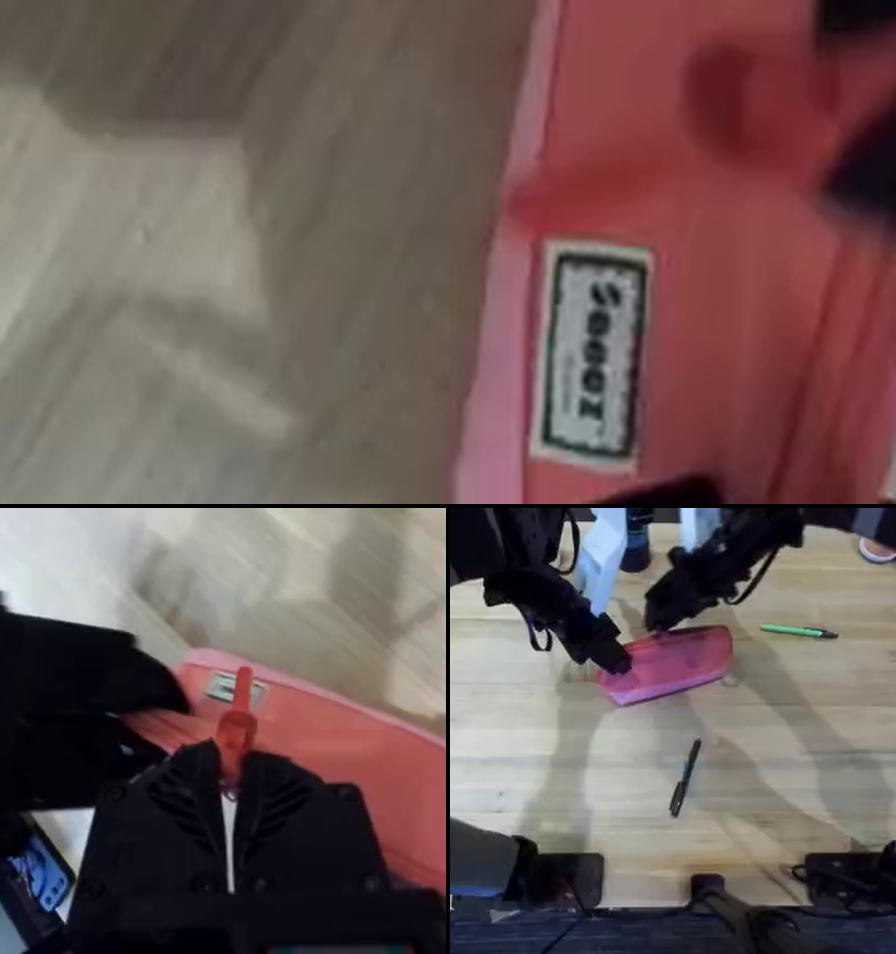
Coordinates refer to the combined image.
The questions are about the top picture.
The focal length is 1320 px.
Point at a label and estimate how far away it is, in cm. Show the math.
Pixel: (596, 357)
Opposite edges: (584, 469), (597, 241)
Size in the image = sqrt((597 - 584)^2 + (469 - 241)^2) = 228 px
Real size ≈ 3.4 cm
Distance from the camera = focal length * real size / size in the image = 1320 * 3.4 / 228 = 19.7 cm
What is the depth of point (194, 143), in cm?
24.0
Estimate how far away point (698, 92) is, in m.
0.18
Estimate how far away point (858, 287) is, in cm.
16.5
